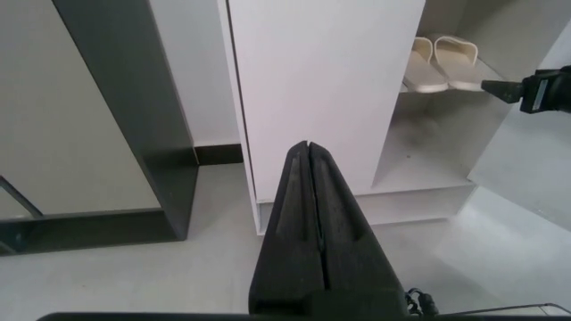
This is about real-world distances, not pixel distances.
distance the point at x=413, y=243 and the point at x=199, y=41 -> 81.9 cm
What's the straight distance from the point at x=558, y=15 over to the point at x=51, y=113? -> 95.0 cm
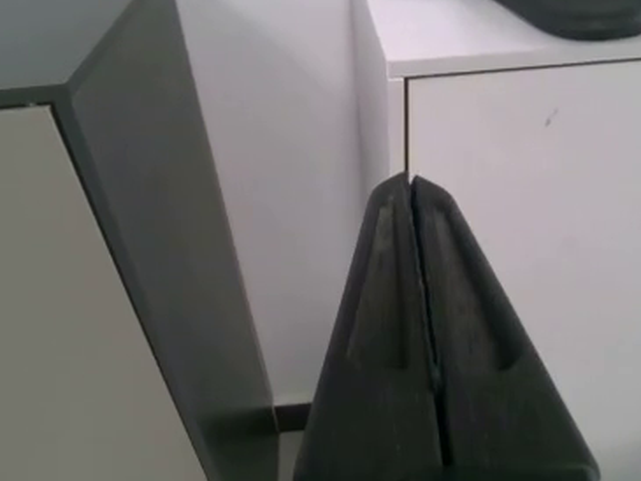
distance the point at x=324, y=172 and the point at x=313, y=143 -> 5.6 cm
What's the straight distance from the point at x=640, y=67 over to the point at x=255, y=30? -> 48.7 cm
